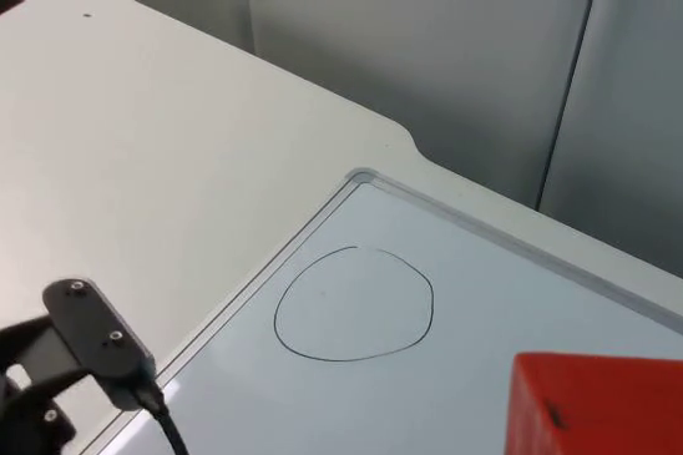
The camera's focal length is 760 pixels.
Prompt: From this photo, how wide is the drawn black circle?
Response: For the drawn black circle, the width is 5.2 in.

